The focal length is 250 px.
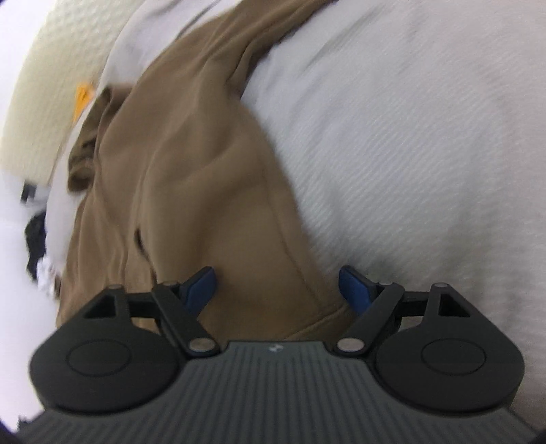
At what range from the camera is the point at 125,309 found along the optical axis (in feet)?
0.22

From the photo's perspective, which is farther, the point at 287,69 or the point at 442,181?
the point at 287,69

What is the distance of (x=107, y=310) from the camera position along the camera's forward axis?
7.2 centimetres

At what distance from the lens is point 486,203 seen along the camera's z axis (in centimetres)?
11.3

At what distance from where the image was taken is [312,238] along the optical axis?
18.0 cm

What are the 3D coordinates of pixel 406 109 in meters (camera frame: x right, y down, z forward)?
(0.096, -0.078, 0.160)

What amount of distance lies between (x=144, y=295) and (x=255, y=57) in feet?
0.97

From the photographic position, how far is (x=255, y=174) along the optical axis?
8.11 inches

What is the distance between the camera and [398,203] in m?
0.15

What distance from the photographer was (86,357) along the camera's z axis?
0.04m

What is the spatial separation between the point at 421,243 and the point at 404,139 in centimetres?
7.3

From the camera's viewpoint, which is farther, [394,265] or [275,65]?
[275,65]

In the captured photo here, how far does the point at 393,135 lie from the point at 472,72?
0.09 m

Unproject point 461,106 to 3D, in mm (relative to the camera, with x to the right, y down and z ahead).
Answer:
(131, -77, 133)

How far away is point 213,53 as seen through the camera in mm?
278

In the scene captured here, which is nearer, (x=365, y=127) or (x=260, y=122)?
(x=365, y=127)

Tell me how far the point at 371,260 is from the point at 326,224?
1.63 inches
